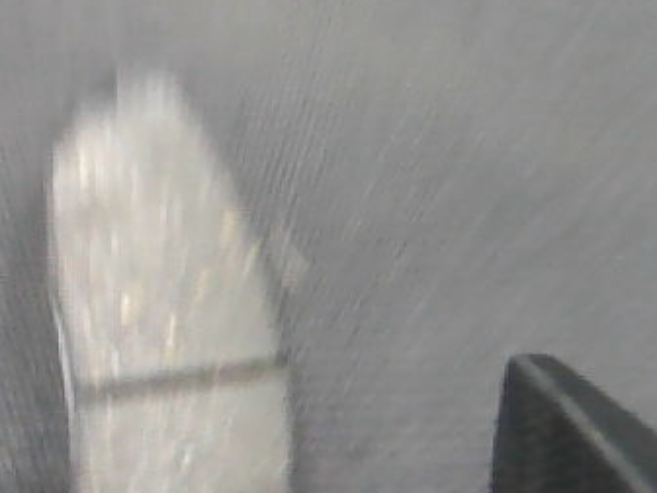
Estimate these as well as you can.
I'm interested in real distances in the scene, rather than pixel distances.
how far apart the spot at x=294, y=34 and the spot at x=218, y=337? 64 mm.
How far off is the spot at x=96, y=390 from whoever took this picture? 150 mm.
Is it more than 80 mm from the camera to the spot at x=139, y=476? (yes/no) Yes.
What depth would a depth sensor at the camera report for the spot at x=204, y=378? 153 mm.
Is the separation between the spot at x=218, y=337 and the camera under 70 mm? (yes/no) No.
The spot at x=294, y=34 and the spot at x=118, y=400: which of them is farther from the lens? The spot at x=294, y=34.
